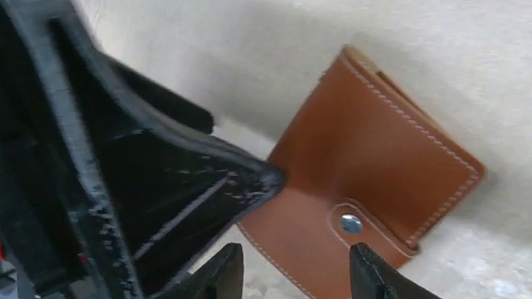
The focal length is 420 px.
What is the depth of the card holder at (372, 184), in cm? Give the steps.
Actual size ≈ 7.8 cm
Edges: (285, 130), (419, 249)
Size in pixels = √((419 − 285)² + (249 − 130)²) = 179 px
Depth = focal length × actual size / size in pixels = 420 × 7.8 / 179 = 18.3 cm
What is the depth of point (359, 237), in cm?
18.0
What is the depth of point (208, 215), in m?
0.162
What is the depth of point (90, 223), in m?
0.113
